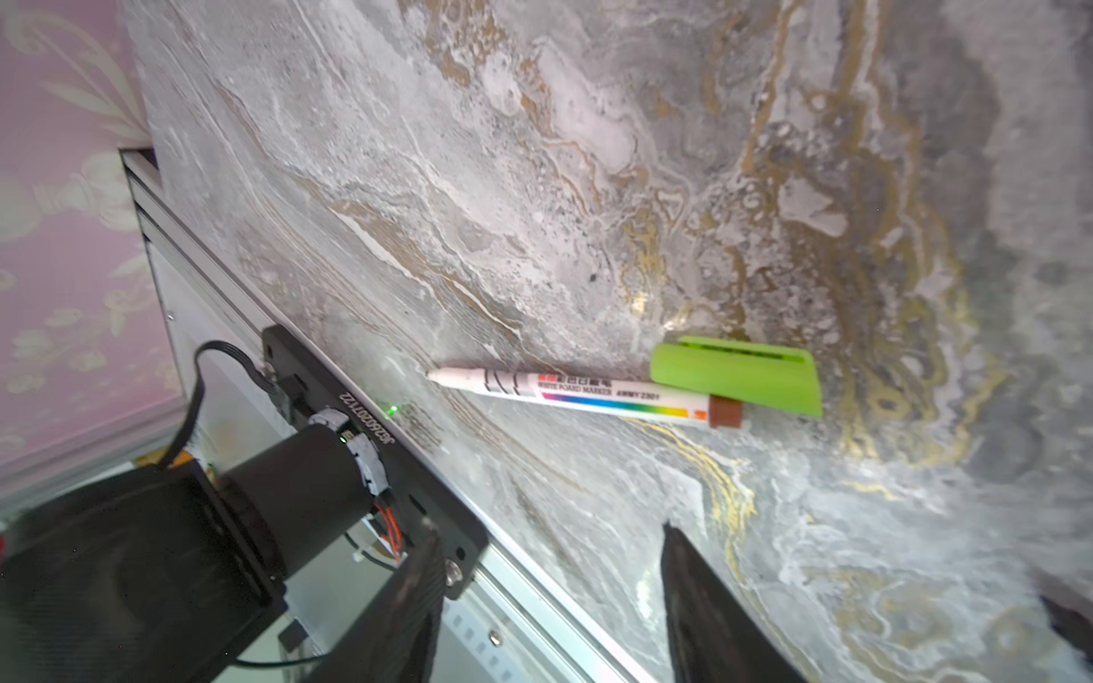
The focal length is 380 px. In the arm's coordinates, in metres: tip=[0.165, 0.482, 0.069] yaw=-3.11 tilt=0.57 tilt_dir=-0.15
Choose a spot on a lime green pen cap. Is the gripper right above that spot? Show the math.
Lime green pen cap: at (753, 373)
Going straight down, the gripper lands at: (626, 435)
Error right in the picture ≈ 0.036 m
Error up in the picture ≈ 0.037 m
Picture right, in the arm's axes = (cos(yaw), sin(yaw)) = (cos(-3.11), sin(-3.11)) = (-1.000, -0.032)
Picture up, in the arm's axes = (-sin(yaw), cos(yaw)) = (0.032, -1.000)
Move = error right × picture right + error up × picture up = 0.036 × (-1.000, -0.032) + 0.037 × (0.032, -1.000) = (-0.035, -0.038) m
New position = tip + move = (0.165, 0.482) + (-0.035, -0.038) = (0.130, 0.444) m
Distance to move = √((-0.035)² + (-0.038)²) = 0.052 m
Lined up (within 0.02 m)? 0.052 ≥ 0.02, so no
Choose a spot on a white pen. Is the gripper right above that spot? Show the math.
White pen: at (632, 399)
Going straight down, the gripper lands at: (626, 435)
Error right in the picture ≈ 0.005 m
Error up in the picture ≈ 0.020 m
Picture right, in the arm's axes = (cos(yaw), sin(yaw)) = (cos(-3.11), sin(-3.11)) = (-1.000, -0.032)
Picture up, in the arm's axes = (-sin(yaw), cos(yaw)) = (0.032, -1.000)
Move = error right × picture right + error up × picture up = 0.005 × (-1.000, -0.032) + 0.020 × (0.032, -1.000) = (-0.004, -0.020) m
New position = tip + move = (0.165, 0.482) + (-0.004, -0.020) = (0.161, 0.462) m
Distance to move = √((-0.004)² + (-0.020)²) = 0.02040 m
Lined up (within 0.02 m)? 0.02040 ≥ 0.02, so no
